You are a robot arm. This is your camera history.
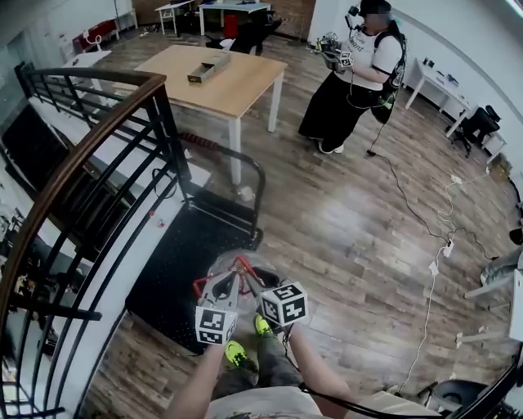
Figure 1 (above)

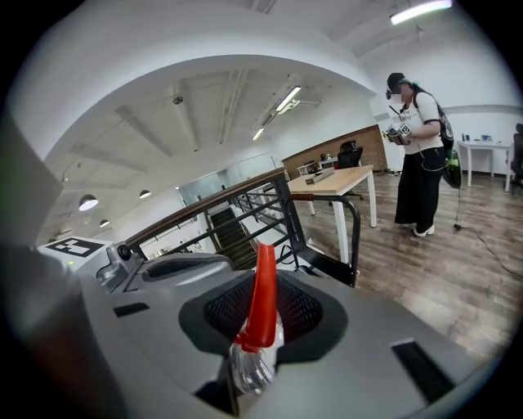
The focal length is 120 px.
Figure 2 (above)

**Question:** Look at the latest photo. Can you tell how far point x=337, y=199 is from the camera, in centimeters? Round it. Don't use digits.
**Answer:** Forty-six centimetres.

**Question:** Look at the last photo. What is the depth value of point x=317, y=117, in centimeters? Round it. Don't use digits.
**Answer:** Three hundred seventy-six centimetres.

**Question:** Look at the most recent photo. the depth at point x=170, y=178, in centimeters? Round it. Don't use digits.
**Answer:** Five hundred thirty-nine centimetres.

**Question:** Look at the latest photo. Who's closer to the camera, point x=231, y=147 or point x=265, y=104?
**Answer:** Point x=265, y=104.

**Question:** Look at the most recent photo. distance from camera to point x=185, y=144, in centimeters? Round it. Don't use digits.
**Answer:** Four hundred sixty-five centimetres.

